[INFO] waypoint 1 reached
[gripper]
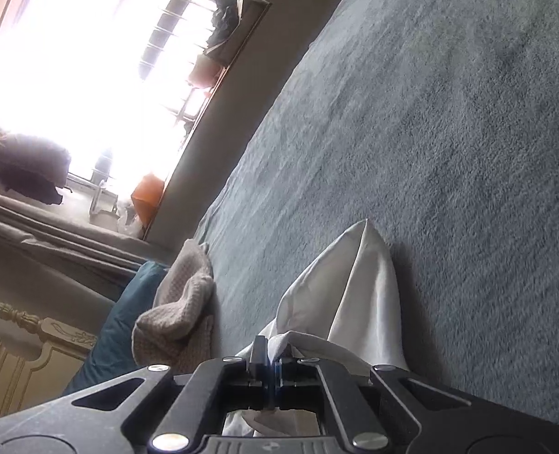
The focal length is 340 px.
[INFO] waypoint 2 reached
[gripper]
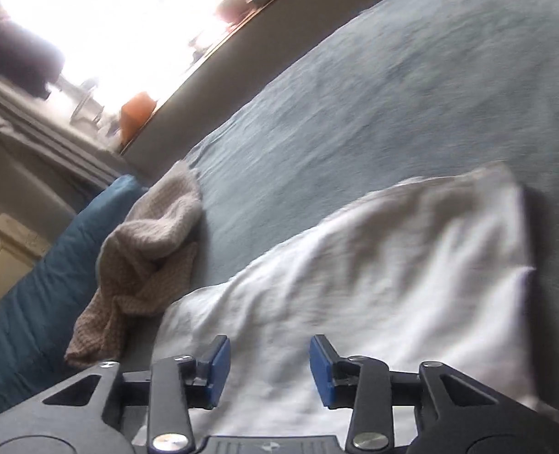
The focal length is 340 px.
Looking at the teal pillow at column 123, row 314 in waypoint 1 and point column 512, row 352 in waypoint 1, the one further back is the teal pillow at column 123, row 314 in waypoint 1.
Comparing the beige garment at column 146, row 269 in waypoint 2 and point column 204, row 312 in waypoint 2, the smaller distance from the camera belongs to point column 204, row 312 in waypoint 2.
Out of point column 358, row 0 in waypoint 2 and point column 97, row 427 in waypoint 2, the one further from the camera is point column 358, row 0 in waypoint 2.
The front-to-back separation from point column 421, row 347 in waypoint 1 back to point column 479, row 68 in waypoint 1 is 4.0 centimeters.
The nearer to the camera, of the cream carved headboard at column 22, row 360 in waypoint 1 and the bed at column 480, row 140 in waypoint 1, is the bed.
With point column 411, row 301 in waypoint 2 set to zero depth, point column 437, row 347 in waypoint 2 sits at -3.9 centimeters.
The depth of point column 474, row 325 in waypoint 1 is 17.4 centimeters.
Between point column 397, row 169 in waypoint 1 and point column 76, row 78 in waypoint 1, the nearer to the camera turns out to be point column 397, row 169 in waypoint 1.
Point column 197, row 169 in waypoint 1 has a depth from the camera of 162.3 centimeters.
